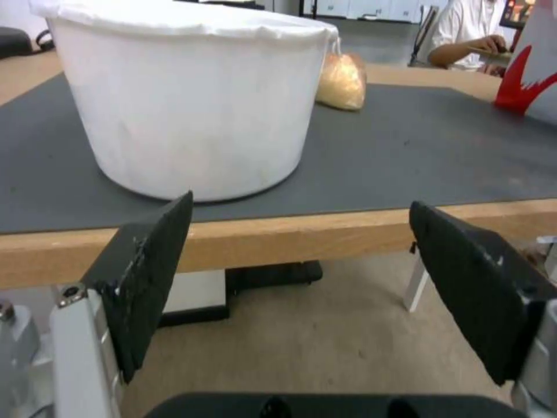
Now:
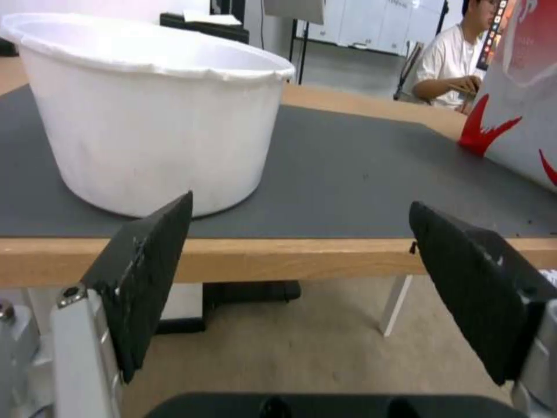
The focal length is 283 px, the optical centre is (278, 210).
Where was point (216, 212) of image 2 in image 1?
[261, 190]
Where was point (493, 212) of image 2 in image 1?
[552, 170]
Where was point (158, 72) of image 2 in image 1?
[209, 32]
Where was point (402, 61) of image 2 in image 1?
[416, 29]
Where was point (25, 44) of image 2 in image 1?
[63, 16]
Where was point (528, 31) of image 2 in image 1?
out of view
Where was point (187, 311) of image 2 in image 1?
[211, 299]
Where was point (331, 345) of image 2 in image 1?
[356, 324]
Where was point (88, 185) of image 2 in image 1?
[128, 170]
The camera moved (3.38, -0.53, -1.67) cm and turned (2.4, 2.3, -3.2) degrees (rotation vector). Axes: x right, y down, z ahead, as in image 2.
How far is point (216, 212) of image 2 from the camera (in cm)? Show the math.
Same point in image 1: (261, 190)
Lens distortion: small
Corrected for the turn = (261, 190) rotated by (-2.4, -2.3, 3.2) degrees = (250, 201)
Parallax in x = 250 - 216 = 34 px
Pixels from centre = 250 - 278 = -28 px
Depth = (focal length * move right - pixels from centre * move ahead) / parallax = (283 * 3.38 - (-28) * (-1.67)) / 34 = (956.54 - 46.76) / 34 = 909.78 / 34 = 26.8 cm
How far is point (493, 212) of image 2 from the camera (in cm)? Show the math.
Same point in image 1: (552, 170)
Lens distortion: small, but non-square pixels can throw off triangulation
Depth by eye ≈ 35.4 cm
